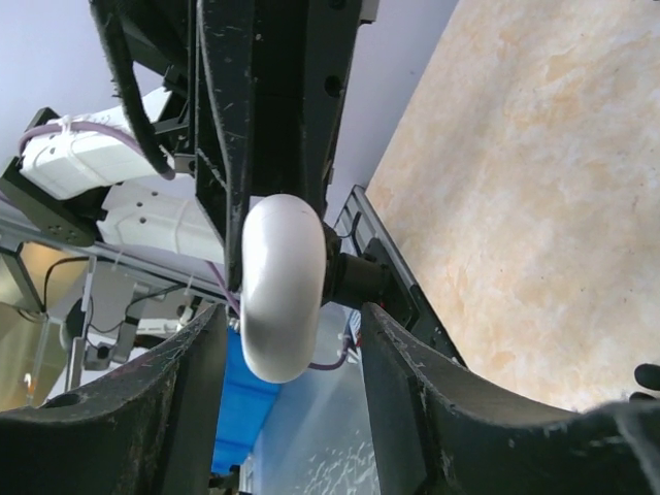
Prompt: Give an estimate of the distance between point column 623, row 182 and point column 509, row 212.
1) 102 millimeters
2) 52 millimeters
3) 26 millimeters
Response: 1) 102 millimeters

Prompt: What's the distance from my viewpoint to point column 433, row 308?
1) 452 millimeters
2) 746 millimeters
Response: 1) 452 millimeters

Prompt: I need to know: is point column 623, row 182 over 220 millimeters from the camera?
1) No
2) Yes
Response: 2) Yes

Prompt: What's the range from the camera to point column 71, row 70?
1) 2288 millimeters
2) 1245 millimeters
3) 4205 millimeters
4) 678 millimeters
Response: 4) 678 millimeters

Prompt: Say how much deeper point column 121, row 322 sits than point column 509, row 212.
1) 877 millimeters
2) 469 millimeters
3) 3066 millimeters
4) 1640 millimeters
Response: 2) 469 millimeters

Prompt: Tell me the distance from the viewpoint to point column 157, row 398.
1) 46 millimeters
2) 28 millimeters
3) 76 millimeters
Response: 3) 76 millimeters

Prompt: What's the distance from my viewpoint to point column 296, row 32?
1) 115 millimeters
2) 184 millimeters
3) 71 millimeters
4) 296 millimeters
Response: 2) 184 millimeters

